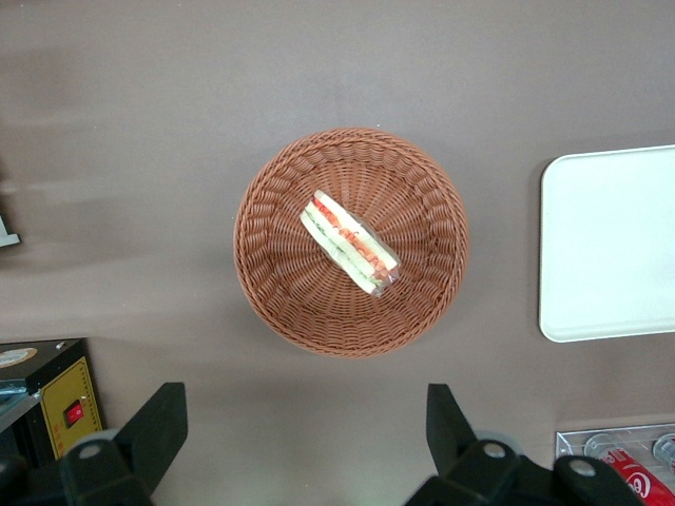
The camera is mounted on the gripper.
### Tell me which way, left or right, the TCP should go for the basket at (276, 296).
Left.

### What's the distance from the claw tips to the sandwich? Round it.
12 inches.

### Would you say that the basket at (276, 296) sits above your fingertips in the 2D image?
Yes.

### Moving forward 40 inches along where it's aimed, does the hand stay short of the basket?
No.

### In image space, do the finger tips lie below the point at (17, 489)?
No.

